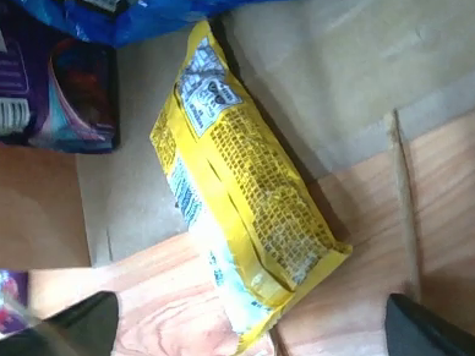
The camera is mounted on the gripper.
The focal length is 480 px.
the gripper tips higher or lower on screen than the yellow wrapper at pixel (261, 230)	Lower.
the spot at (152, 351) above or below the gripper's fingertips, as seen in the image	Below.
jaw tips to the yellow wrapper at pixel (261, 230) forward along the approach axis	2.6 cm.
